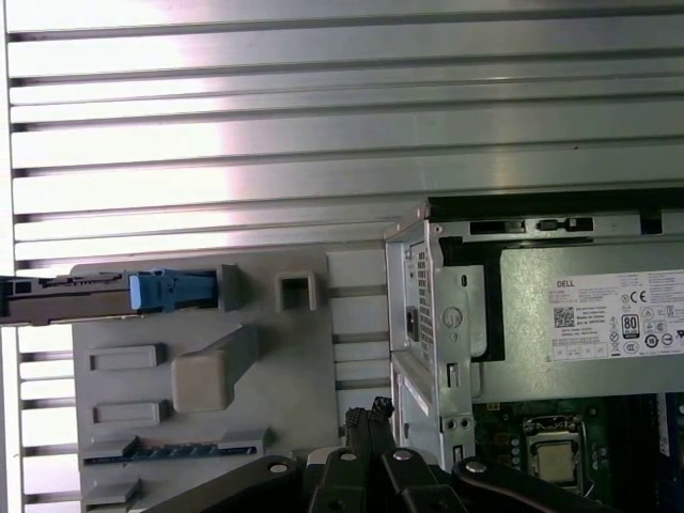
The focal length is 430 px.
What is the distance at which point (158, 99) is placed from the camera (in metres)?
0.367

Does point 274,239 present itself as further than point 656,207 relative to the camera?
Yes

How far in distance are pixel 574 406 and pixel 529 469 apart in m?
0.064

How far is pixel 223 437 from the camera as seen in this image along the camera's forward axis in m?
0.341

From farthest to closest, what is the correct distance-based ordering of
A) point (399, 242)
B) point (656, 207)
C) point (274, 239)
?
1. point (274, 239)
2. point (399, 242)
3. point (656, 207)

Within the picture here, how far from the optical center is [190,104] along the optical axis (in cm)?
36.7

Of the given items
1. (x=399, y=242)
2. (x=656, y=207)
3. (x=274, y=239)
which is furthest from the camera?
(x=274, y=239)

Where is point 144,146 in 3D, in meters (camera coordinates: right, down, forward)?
(-0.170, -0.100, 0.366)

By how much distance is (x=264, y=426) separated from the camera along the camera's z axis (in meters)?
0.354

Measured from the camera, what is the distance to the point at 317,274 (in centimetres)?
36.0

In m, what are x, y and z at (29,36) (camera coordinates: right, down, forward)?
(-0.273, -0.198, 0.368)

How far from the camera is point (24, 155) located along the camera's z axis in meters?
0.364

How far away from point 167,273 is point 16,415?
0.807ft

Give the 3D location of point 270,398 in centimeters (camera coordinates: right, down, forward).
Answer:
(-5.8, 11.4, 35.5)

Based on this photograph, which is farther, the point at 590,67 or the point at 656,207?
the point at 590,67

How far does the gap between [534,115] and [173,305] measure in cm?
33.5

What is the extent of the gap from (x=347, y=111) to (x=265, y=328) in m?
0.200

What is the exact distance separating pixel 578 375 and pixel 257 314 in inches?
9.45

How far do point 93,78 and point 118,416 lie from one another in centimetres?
29.0

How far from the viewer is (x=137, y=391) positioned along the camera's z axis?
35.1 centimetres

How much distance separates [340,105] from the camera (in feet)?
1.212

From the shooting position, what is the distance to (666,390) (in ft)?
0.690
